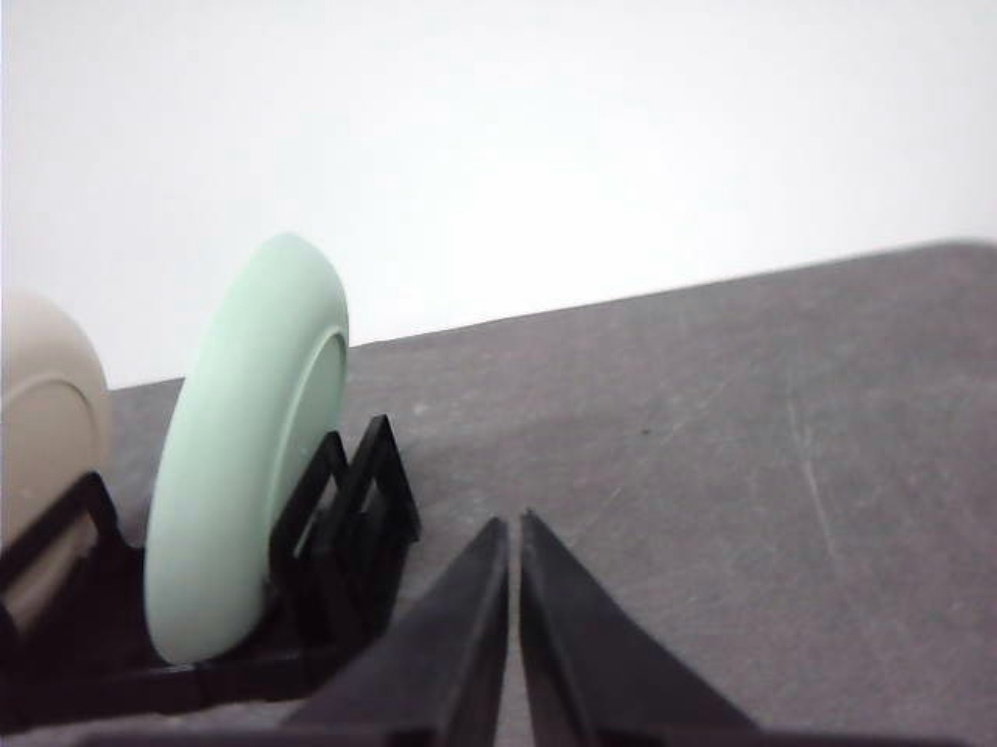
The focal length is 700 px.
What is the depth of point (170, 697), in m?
0.322
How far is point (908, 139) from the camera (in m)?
0.653
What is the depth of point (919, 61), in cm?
62.5
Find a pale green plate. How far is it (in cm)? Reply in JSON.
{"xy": [257, 405], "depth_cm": 26.1}
